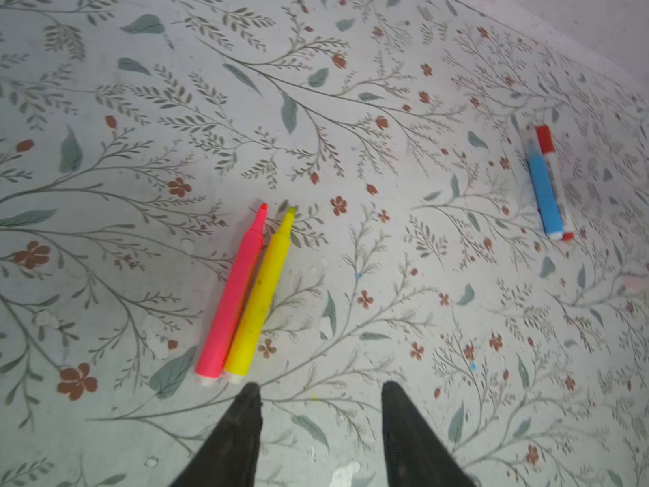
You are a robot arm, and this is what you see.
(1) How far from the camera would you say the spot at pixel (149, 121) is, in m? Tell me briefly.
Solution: It's 0.205 meters away.
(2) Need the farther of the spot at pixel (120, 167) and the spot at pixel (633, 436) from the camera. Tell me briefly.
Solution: My answer is the spot at pixel (633, 436).
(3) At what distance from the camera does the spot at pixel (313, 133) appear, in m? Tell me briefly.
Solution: Around 0.251 meters.
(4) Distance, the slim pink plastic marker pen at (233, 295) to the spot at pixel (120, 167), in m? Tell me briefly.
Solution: About 0.117 meters, straight-line.
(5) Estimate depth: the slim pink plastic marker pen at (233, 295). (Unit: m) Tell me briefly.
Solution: That's 0.186 meters.
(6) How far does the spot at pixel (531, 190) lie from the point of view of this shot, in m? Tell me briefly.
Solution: Looks like 0.340 meters.
